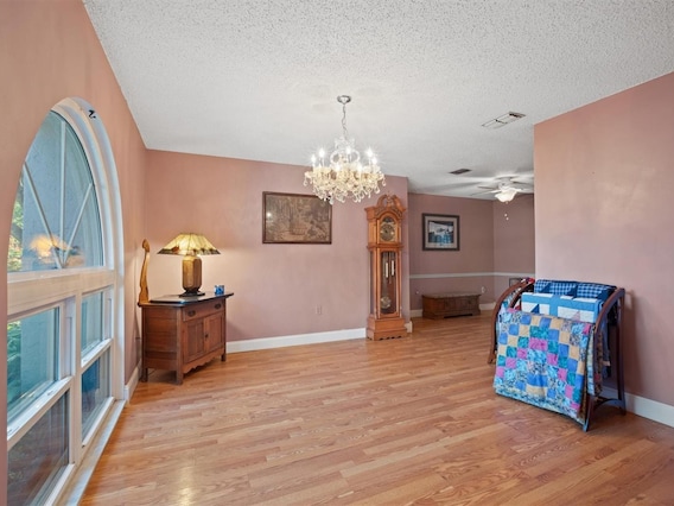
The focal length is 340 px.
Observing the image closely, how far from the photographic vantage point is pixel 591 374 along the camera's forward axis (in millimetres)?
2296

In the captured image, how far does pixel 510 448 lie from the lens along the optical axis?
2.13 m

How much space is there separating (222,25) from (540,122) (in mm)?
2956

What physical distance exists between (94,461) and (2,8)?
223 centimetres

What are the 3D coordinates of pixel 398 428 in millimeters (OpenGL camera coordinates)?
(446, -1263, -2414)

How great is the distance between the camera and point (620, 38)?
198 centimetres

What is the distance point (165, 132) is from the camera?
3.59m

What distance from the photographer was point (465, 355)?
4.13m

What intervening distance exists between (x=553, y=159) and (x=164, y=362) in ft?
14.0

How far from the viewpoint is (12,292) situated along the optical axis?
1301mm

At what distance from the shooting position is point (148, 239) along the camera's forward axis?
13.6 ft

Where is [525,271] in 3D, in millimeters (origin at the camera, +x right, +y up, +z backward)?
(4057, -396, -7091)

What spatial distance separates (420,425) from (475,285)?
573 cm

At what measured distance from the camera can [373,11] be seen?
5.86ft

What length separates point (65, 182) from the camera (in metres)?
2.00

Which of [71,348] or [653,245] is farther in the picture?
[653,245]

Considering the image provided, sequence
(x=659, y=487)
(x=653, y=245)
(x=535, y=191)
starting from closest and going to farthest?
1. (x=659, y=487)
2. (x=653, y=245)
3. (x=535, y=191)

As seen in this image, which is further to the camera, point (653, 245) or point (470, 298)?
point (470, 298)

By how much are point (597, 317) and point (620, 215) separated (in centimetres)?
89

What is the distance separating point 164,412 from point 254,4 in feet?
9.54

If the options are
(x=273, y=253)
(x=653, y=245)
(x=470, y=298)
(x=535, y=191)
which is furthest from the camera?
(x=470, y=298)

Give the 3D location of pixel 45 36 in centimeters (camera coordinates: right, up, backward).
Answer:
(-113, 85, -136)

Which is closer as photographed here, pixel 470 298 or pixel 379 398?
pixel 379 398
